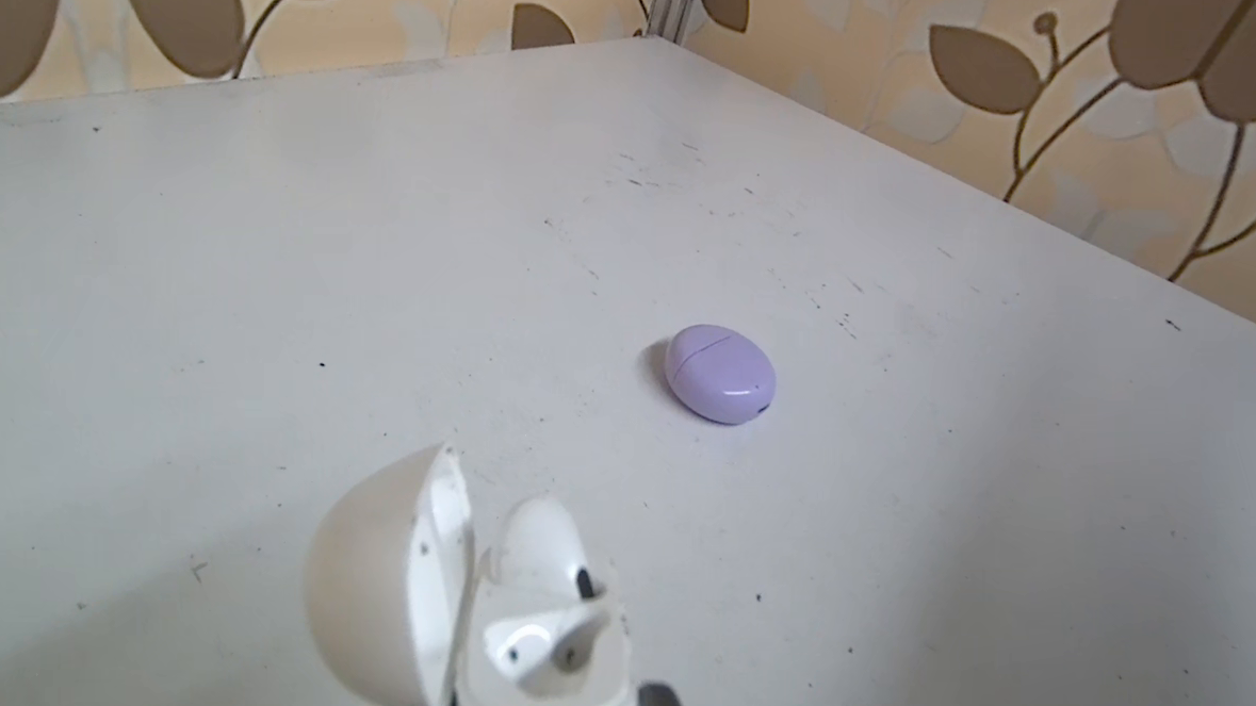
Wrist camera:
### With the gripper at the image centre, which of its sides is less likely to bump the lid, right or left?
right

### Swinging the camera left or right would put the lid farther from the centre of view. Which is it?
right

